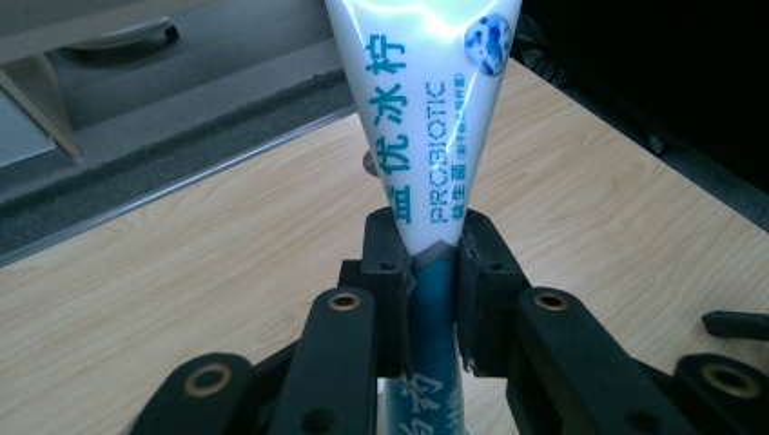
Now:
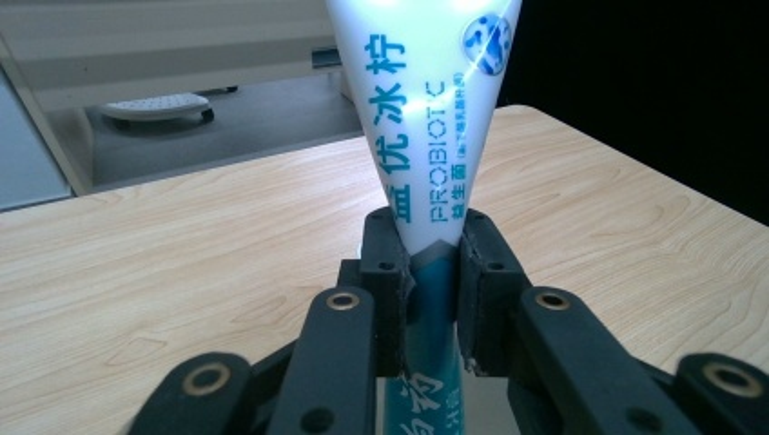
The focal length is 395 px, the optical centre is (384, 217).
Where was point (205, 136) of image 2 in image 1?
[175, 60]
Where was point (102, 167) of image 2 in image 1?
[76, 108]
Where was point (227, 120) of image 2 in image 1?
[194, 37]
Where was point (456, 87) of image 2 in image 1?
moved
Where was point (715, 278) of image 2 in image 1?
[648, 255]
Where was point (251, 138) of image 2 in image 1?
[223, 58]
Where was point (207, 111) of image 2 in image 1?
[170, 29]
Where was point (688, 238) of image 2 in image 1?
[634, 213]
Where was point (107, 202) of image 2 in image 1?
[122, 230]
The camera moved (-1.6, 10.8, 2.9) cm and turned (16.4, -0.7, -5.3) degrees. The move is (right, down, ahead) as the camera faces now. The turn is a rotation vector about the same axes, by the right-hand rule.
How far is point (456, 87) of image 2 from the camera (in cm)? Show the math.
Same point in image 1: it moved, so can't triangulate
Depth ~ 7.5 cm
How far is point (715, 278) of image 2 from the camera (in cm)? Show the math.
Same point in image 1: (648, 255)
Lens distortion: small
Corrected for the turn = (648, 255) rotated by (-16.4, 0.7, 5.3) degrees = (667, 404)
Parallax in y = 404 - 278 = 126 px
Pixels from centre = 404 - 217 = 187 px
Depth = (focal length * move down - pixels from centre * move ahead) / parallax = (395 * 10.8 - 187 * 2.9) / 126 = (4266 - 542.3) / 126 = 3723.7 / 126 = 29.6 cm
